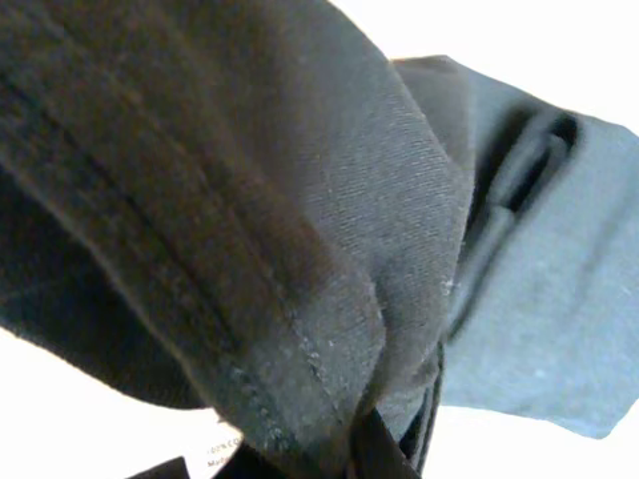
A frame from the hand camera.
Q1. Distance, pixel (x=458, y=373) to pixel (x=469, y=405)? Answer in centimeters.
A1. 4

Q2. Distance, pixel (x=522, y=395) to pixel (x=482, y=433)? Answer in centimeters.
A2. 7

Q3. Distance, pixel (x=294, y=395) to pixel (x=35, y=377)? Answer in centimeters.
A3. 27

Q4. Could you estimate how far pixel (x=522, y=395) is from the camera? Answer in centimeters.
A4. 27

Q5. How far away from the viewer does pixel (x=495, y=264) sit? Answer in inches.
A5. 9

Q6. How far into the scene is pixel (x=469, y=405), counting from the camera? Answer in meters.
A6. 0.28

